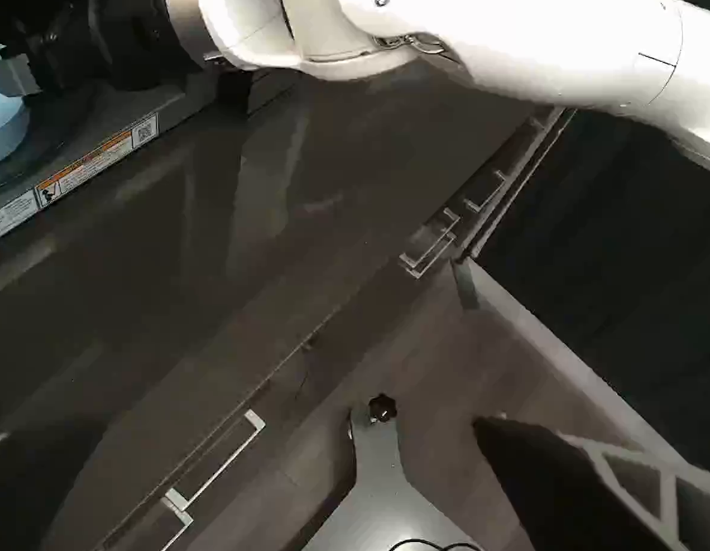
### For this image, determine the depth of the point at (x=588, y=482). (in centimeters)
8.3 cm.

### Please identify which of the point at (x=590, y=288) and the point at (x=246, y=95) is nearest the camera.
The point at (x=246, y=95).

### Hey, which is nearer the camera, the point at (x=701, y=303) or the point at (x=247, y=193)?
The point at (x=247, y=193).

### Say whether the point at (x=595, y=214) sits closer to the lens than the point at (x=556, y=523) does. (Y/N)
N.

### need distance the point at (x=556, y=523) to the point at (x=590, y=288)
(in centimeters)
139.5 cm.

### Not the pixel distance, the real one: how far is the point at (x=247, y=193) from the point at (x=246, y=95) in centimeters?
10.1 cm.

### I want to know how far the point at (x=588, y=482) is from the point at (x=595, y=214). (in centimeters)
128.2 cm.

